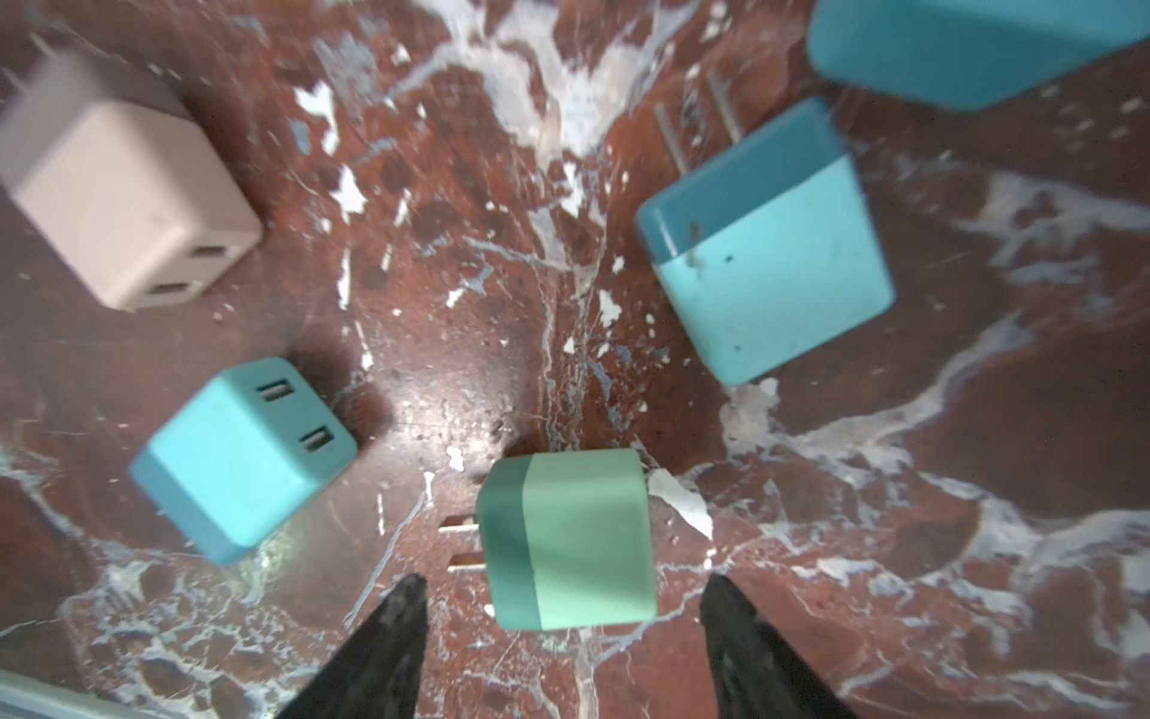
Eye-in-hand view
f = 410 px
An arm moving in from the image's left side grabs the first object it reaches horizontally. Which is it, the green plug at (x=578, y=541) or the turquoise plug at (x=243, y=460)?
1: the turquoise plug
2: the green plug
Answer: 1
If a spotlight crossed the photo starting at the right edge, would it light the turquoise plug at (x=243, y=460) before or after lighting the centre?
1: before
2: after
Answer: 2
